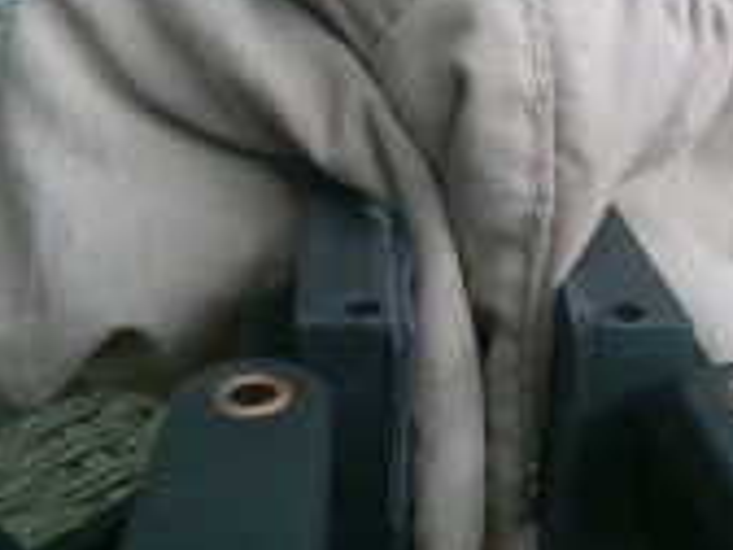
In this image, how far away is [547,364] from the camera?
3.44 inches

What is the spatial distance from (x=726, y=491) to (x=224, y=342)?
2.13 inches

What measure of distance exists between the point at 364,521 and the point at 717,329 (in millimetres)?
48

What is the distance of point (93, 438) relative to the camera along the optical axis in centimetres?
24.9

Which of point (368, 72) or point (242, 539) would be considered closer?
point (242, 539)

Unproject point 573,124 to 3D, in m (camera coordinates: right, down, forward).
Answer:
(0.019, -0.014, 0.086)

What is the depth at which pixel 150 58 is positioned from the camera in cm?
9.6

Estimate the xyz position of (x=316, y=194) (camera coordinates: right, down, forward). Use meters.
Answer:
(-0.005, -0.008, 0.097)

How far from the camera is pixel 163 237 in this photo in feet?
0.32

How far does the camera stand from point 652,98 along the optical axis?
0.10 meters

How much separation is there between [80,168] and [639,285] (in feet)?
0.18

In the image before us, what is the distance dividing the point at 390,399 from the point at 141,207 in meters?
0.03

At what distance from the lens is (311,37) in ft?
0.31

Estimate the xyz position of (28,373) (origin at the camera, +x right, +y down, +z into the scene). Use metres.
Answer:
(-0.035, 0.010, 0.099)

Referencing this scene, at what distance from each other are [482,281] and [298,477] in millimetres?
31

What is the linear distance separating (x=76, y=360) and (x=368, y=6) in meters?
0.05

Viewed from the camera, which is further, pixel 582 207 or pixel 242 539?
pixel 582 207

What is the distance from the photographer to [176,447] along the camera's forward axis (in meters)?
0.07

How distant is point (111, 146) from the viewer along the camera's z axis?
9.6 centimetres

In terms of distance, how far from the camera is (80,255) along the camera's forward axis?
0.09 meters
